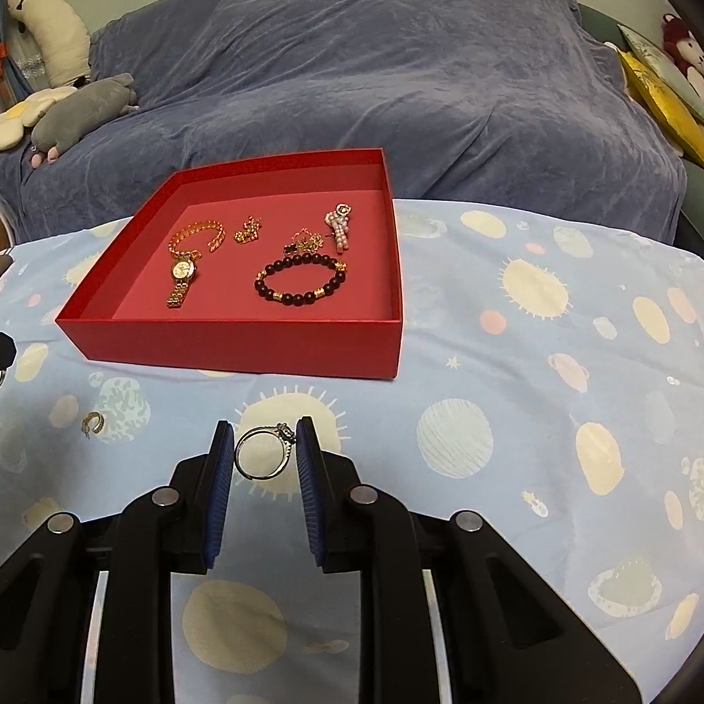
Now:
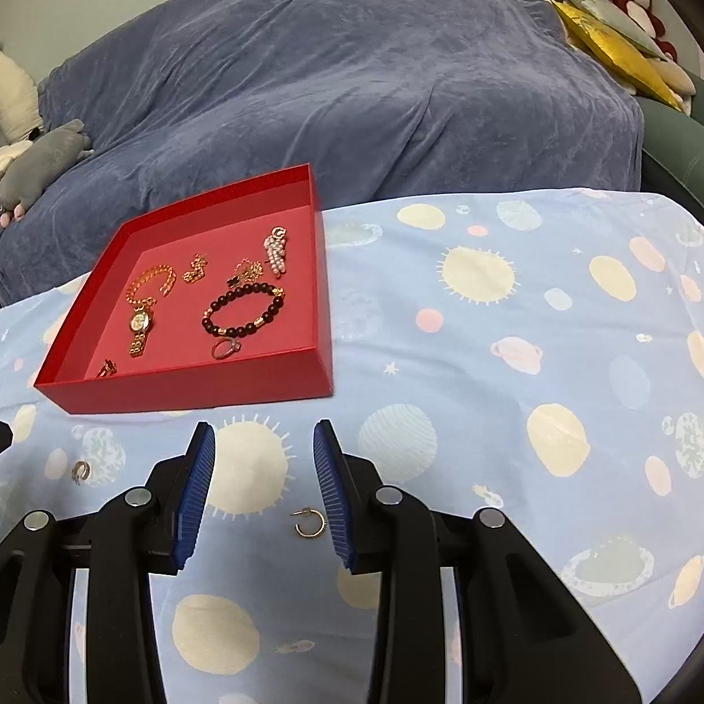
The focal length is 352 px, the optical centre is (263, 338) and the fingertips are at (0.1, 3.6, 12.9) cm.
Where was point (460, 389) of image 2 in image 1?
[517, 394]
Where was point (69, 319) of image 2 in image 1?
[104, 259]
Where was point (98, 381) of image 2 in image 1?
[131, 323]
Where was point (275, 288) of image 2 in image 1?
[338, 263]
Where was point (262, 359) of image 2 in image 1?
[325, 328]
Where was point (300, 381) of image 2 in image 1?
[363, 360]
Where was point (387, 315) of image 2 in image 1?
[452, 309]
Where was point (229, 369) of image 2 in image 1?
[284, 335]
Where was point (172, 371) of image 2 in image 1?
[218, 325]
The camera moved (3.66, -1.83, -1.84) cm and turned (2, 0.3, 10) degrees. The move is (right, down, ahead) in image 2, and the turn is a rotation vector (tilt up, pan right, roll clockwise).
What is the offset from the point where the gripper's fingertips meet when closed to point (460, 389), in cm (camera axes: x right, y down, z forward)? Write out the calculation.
Same point in image 1: (517, 394)
Lens distortion: too large to triangulate
Estimated depth ≈ 18.7 cm
Right of the camera ≈ 11.9 cm
Down from the camera ≈ 3.1 cm
Offset = (right, down, depth) − fingertips = (11.9, 3.1, 18.7) − (0.1, 3.6, 12.9) = (11.8, -0.5, 5.8) cm
If I closed now, would that point be between the fingertips? no
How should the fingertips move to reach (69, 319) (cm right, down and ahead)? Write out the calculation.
Same point in image 1: (104, 259)
Lens distortion: too large to triangulate
Estimated depth ≈ 30.3 cm
Right of the camera ≈ -18.7 cm
Down from the camera ≈ -1.8 cm
Offset = (right, down, depth) − fingertips = (-18.7, -1.8, 30.3) − (0.1, 3.6, 12.9) = (-18.8, -5.4, 17.4) cm
If I closed now, would that point be between the fingertips? no
